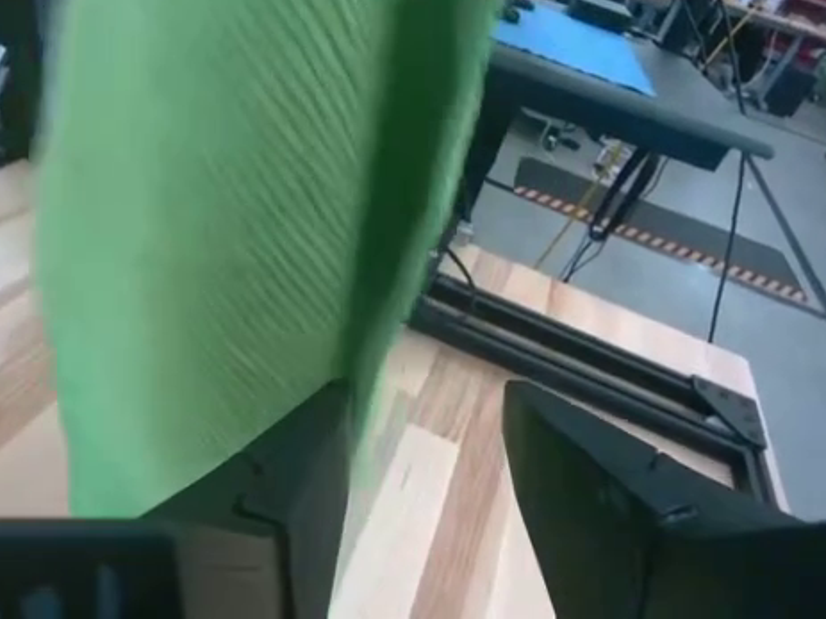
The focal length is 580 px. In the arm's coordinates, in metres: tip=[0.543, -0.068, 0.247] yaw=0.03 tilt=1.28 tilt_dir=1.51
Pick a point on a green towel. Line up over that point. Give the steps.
Green towel: at (266, 99)
Spot straight below the gripper: below the image
Gap right in the image: about -0.042 m
Gap up in the image: about 0.026 m
Image right, in the arm's axes = (cos(yaw), sin(yaw)) = (cos(0.03), sin(0.03)) = (1.000, 0.030)
Image up, in the arm's axes = (-sin(yaw), cos(yaw)) = (-0.030, 1.000)
Move = gap right * image right + gap up * image up = -0.042 * (1.000, 0.030) + 0.026 * (-0.030, 1.000) = (-0.043, 0.025) m
Target = tip + move = (0.543, -0.068) + (-0.043, 0.025) = (0.500, -0.043) m
Length of the move = sqrt((-0.043)^2 + 0.025^2) = 0.050 m
Lined up before moving (within 0.02 m)? 0.050 >= 0.02, so no
